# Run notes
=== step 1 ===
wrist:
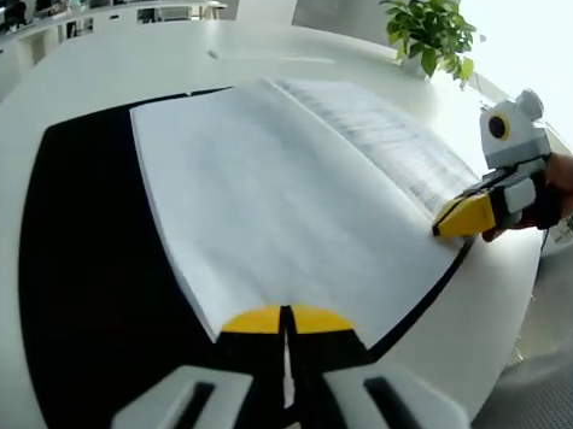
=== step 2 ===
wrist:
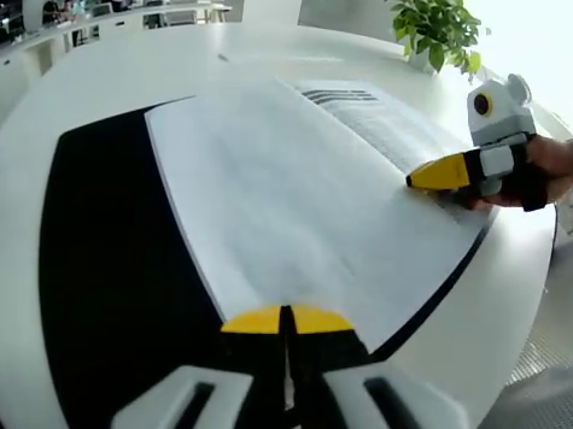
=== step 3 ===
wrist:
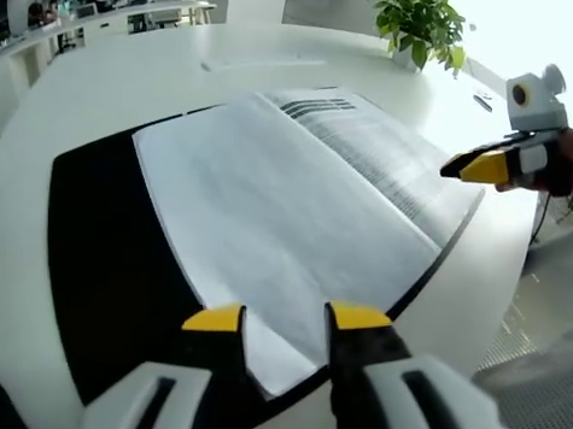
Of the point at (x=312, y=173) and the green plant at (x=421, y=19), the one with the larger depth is the green plant at (x=421, y=19).
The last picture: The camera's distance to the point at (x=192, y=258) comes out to 0.172 m.
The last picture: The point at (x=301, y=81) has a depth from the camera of 0.419 m.
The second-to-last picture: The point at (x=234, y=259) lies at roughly 0.143 m from the camera.
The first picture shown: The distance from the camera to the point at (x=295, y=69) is 0.410 m.
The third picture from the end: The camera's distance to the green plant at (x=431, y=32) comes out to 0.558 m.
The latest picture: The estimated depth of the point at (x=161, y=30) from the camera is 0.665 m.
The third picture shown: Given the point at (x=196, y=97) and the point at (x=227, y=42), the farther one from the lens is the point at (x=227, y=42).
